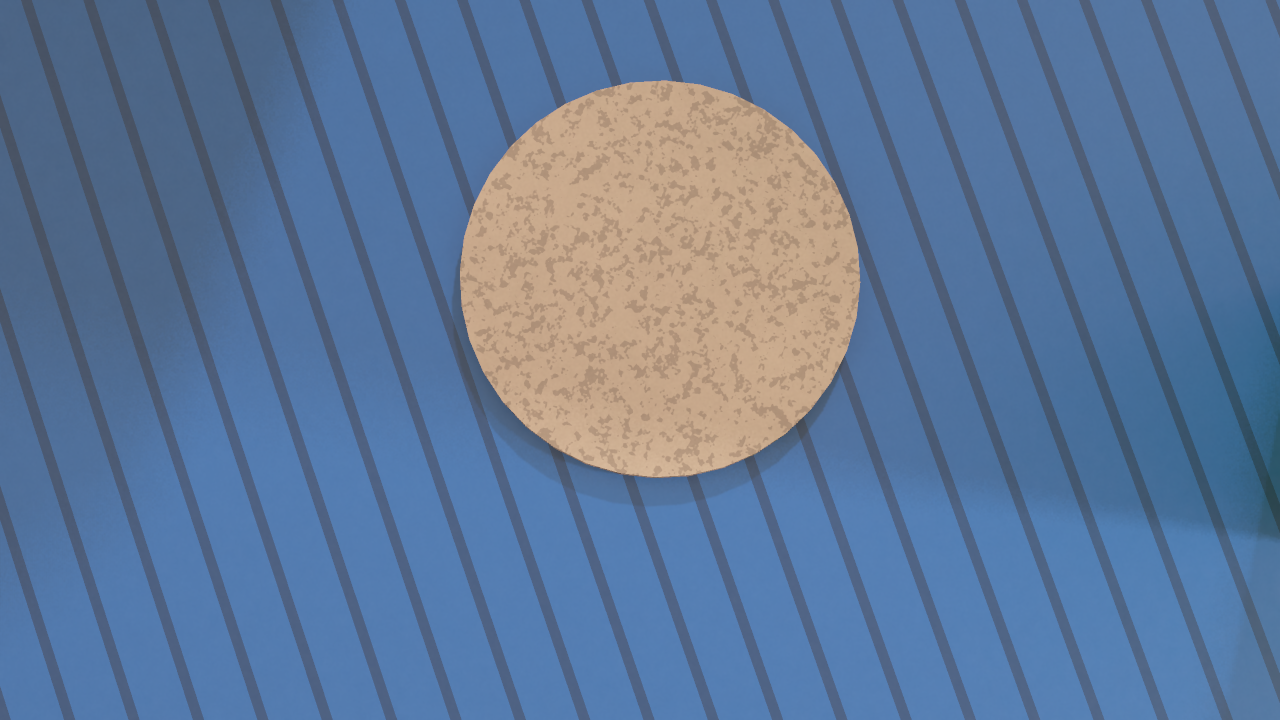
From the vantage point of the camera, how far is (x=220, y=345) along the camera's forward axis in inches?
20.89

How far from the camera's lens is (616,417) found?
525mm

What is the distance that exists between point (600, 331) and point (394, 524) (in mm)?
61

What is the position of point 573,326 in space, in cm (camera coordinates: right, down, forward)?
(-1.4, -0.7, 52.7)

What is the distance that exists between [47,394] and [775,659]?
16.9 centimetres

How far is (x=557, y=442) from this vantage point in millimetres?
525

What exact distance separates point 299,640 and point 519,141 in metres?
0.12

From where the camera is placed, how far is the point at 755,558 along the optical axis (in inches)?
20.71

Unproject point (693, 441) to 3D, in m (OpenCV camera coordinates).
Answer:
(0.012, 0.018, 0.525)

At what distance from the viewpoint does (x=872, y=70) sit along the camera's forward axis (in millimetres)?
538

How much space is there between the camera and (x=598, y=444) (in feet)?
1.72

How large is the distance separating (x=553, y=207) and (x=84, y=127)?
106 millimetres

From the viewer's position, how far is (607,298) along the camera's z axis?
1.733 ft

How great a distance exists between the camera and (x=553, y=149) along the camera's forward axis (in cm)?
53.2
